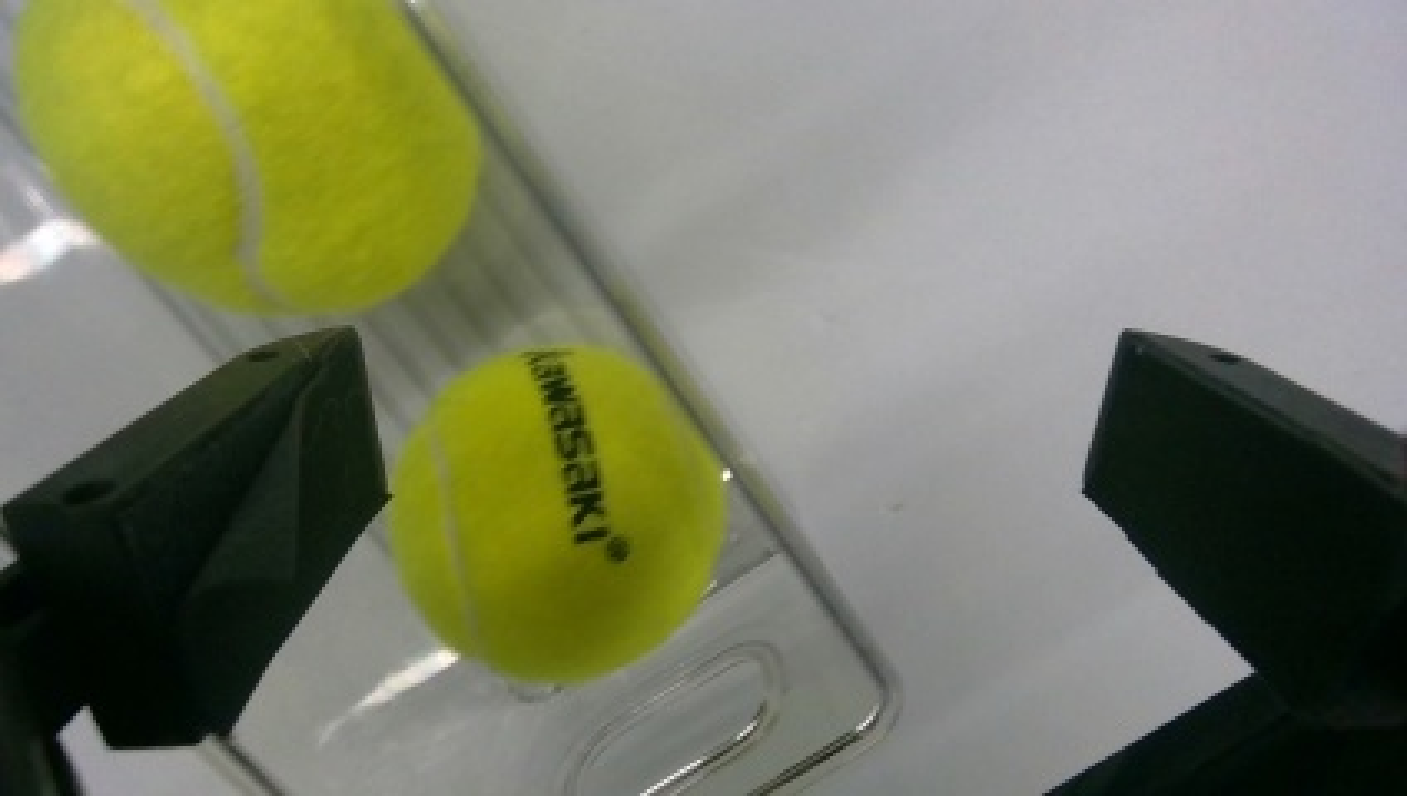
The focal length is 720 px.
Does the tennis ball at x=559, y=512 surpass 8 cm in width? (Y/N)
N
Depth estimate for the tennis ball at x=559, y=512, please. A rough figure will do.
The photo places the tennis ball at x=559, y=512 at a depth of 12 cm.
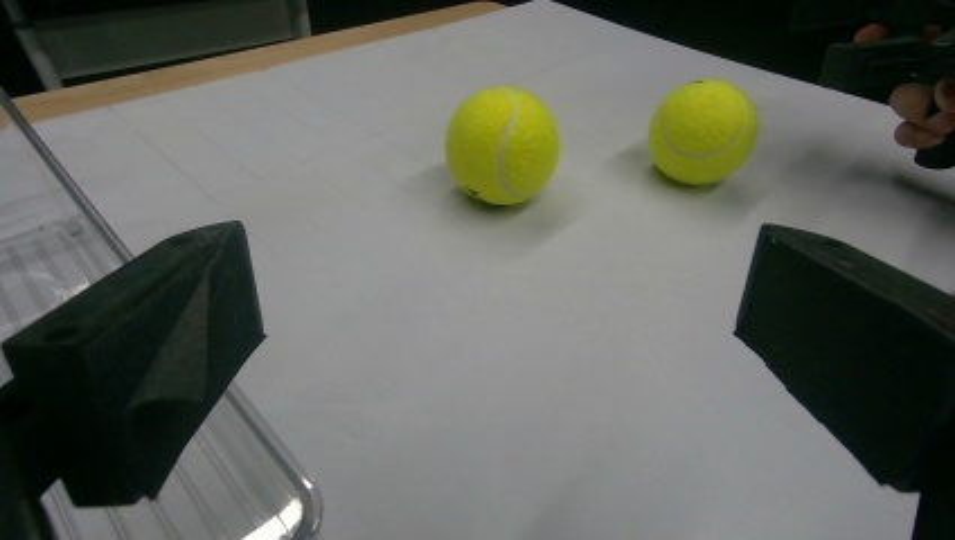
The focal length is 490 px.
Depth estimate for the tennis ball at x=503, y=140, please. A rough figure will do.
The photo places the tennis ball at x=503, y=140 at a depth of 26 cm.
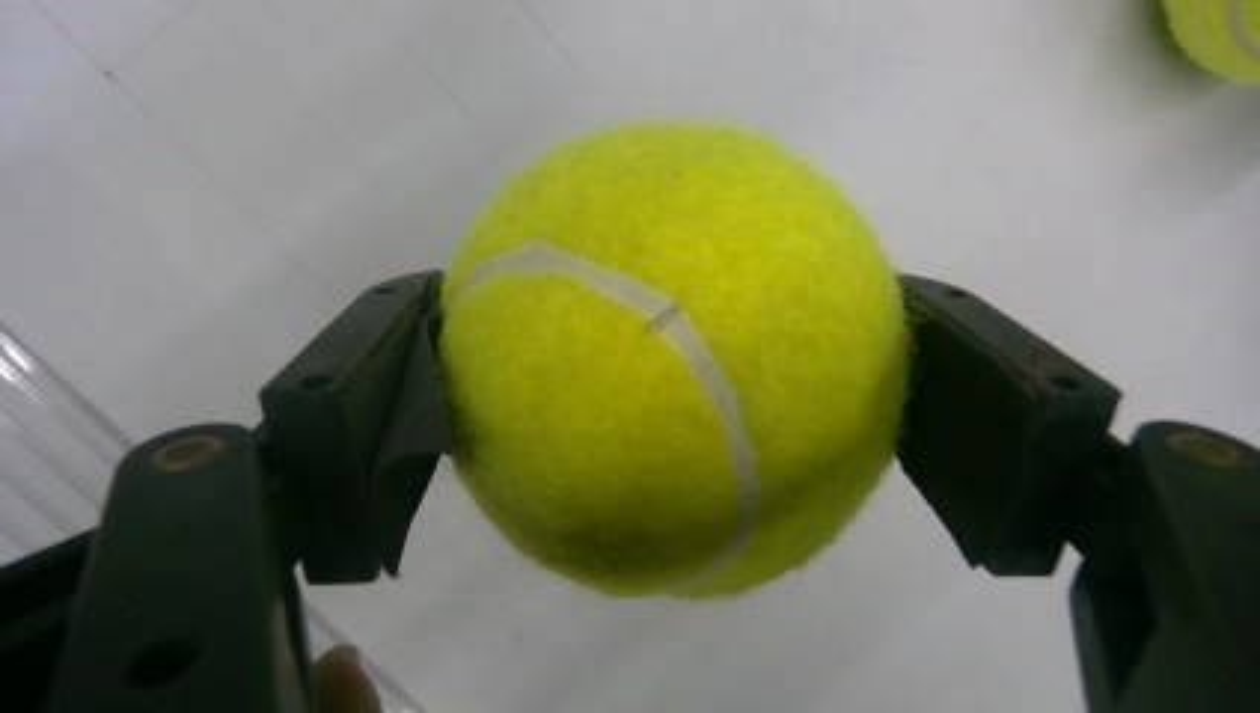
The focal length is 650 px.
Depth estimate for the tennis ball at x=670, y=349, please. A rough figure will do.
The photo places the tennis ball at x=670, y=349 at a depth of 6 cm.
